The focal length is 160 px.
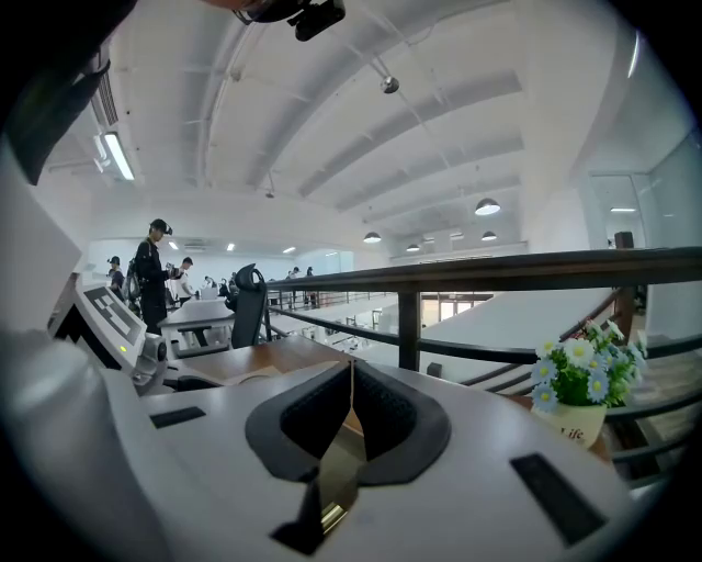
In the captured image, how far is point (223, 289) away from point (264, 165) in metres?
3.090

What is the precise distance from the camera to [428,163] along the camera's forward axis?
3.447 metres

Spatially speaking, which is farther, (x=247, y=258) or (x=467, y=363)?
(x=247, y=258)

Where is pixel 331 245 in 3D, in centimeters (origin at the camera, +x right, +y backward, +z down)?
(-70.9, -579.4, -120.2)

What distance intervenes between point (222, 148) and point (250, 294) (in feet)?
11.138

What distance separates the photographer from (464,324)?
1.611m

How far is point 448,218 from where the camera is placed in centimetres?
582.8

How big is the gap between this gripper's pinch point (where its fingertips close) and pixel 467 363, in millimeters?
2124

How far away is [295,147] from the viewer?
282.6 cm

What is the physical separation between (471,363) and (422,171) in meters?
4.368

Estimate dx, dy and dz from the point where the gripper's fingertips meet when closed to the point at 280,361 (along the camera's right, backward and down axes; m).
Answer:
(-0.239, -0.405, 0.232)

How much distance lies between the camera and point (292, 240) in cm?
482.9

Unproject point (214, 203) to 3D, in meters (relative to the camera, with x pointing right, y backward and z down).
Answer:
(-3.469, -3.266, -1.909)

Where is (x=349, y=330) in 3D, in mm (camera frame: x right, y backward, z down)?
(-10, -676, 217)

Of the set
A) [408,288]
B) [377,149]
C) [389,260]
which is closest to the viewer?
[408,288]

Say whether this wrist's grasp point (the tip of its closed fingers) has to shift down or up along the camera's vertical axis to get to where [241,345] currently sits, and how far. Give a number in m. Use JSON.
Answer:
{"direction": "down", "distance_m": 0.375}

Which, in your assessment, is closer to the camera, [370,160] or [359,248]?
[370,160]

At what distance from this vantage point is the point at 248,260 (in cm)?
576.1

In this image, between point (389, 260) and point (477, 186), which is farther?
point (389, 260)

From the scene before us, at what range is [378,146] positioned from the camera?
9.240ft

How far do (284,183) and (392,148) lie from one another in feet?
9.680

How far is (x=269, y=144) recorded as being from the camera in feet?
8.255

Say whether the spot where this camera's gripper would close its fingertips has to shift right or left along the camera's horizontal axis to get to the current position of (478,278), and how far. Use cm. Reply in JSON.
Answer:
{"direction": "right", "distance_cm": 30.5}

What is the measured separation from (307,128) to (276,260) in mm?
4753

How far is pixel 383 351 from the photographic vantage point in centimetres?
221.0

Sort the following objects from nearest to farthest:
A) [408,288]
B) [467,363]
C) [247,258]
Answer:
[408,288]
[467,363]
[247,258]

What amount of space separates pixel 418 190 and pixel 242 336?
5.476 m
